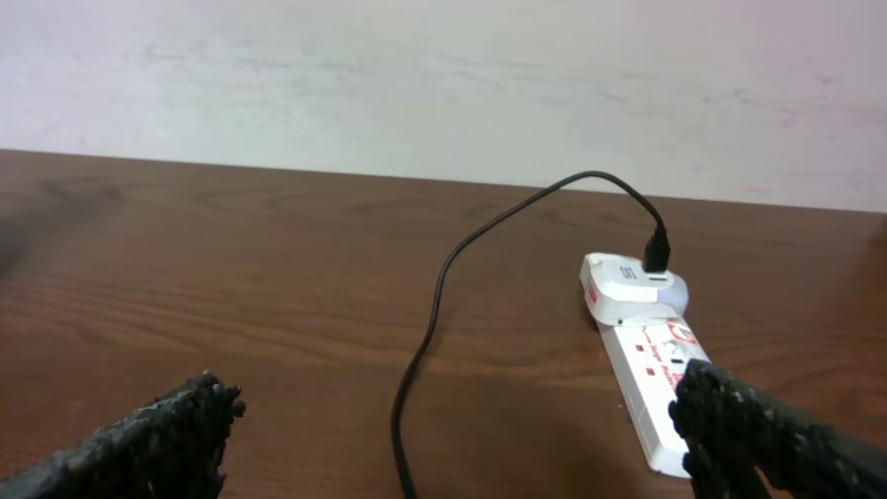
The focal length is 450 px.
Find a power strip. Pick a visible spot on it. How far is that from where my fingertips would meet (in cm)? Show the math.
Where the fingertips would meet: pixel (438, 412), depth ≈ 9.5 cm
Power strip: pixel (635, 300), depth ≈ 31.9 cm
Forward = object depth − fingertip depth = 31.9 − 9.5 = 22.4 cm
Right of the fingertips ≈ 14.0 cm
Down from the fingertips ≈ 0.3 cm
Straight-line distance = √(forward² + right² + down²) = √(22.4² + 14.0² + 0.3²) = 26.4 cm
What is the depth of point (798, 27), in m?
0.494
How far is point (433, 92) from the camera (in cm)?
55.7
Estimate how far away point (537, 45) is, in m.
0.522
